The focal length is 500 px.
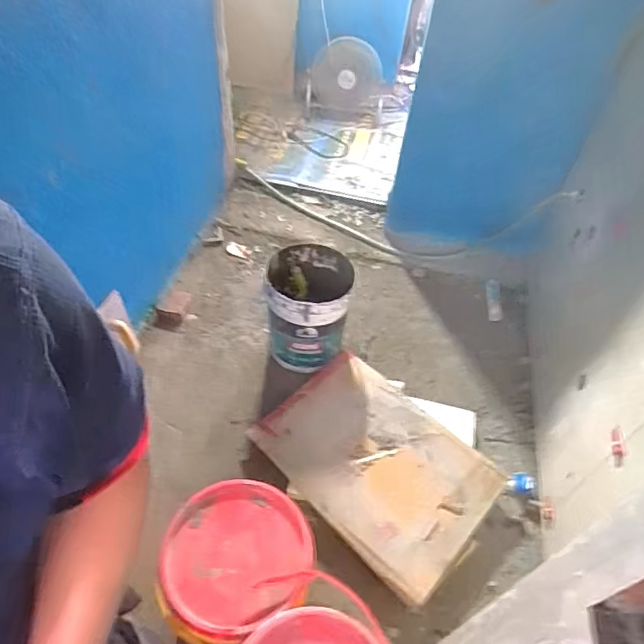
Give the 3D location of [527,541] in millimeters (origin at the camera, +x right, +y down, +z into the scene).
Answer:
(576, 615, 1397)

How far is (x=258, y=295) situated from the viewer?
1964 millimetres

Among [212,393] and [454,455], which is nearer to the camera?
[454,455]

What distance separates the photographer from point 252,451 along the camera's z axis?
5.038 ft

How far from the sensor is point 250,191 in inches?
90.99

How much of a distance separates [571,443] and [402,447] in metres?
0.47

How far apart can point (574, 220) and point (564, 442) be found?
911mm

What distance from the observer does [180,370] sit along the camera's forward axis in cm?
173.6

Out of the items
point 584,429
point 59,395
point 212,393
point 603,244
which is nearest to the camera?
point 59,395

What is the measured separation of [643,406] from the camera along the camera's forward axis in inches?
43.94

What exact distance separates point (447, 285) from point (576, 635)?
67.62 inches

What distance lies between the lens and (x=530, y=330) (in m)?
1.93

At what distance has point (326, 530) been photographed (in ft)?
4.55

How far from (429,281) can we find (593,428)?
1.04m

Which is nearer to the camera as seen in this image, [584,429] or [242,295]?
[584,429]

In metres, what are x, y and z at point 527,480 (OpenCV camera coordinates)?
(0.635, 0.488, 1.540)

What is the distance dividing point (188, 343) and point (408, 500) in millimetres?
937

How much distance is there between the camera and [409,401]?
1.64 metres

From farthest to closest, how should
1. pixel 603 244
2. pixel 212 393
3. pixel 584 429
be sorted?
pixel 603 244 → pixel 212 393 → pixel 584 429

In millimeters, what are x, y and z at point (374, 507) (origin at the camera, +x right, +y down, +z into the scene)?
(146, 522, 1403)

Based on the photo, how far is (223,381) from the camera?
172.4 centimetres

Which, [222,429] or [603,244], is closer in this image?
[222,429]

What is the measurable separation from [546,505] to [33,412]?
153.1 cm
